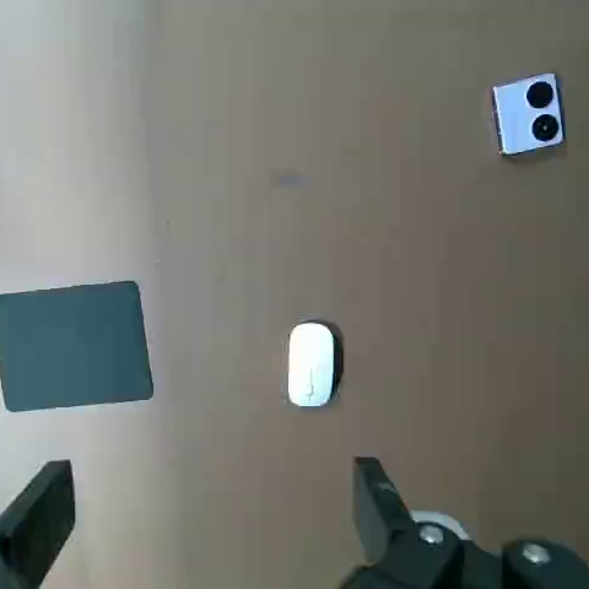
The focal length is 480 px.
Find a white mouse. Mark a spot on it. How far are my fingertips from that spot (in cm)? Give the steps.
Where the fingertips would meet: pixel (217, 463), depth ≈ 15.6 cm
White mouse: pixel (311, 363), depth ≈ 61.3 cm
Ahead = object depth - fingertip depth = 61.3 - 15.6 = 45.7 cm
Right of the fingertips ≈ 9.6 cm
Down from the fingertips ≈ 3.2 cm
Straight-line distance = √(ahead² + right² + down²) = √(45.7² + 9.6² + 3.2²) = 46.8 cm
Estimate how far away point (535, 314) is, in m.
0.617
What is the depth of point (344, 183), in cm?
60.7
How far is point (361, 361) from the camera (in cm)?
63.1
